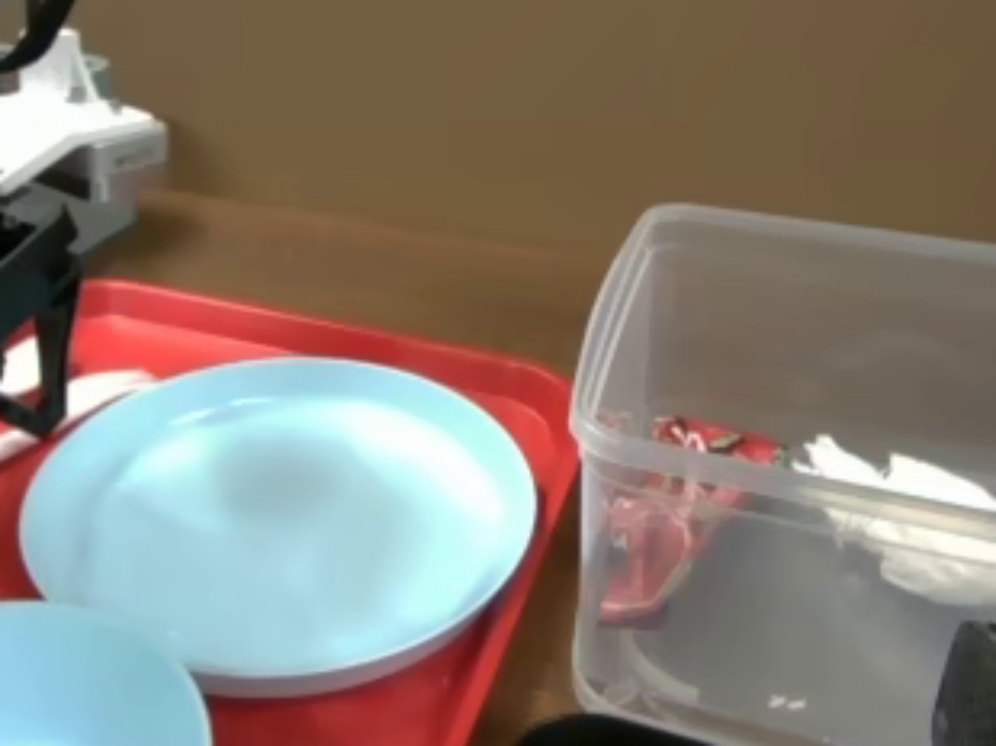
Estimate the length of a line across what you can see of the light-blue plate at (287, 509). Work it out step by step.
Actual span ≈ 18.0 cm
Edges: (22, 556), (533, 499)
Span in pixels = sqrt((533 - 22)^2 + (556 - 499)^2) = 514 px
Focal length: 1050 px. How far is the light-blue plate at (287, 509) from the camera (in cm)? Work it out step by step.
Depth = focal length * actual span / span in pixels = 1050 * 18.0 / 514 = 36.8 cm
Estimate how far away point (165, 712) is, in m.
0.272
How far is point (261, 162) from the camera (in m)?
0.684
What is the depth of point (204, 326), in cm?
52.4
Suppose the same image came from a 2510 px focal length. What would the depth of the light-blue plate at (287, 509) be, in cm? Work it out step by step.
Depth = focal length * actual span / span in pixels = 2510 * 18.0 / 514 = 87.9 cm
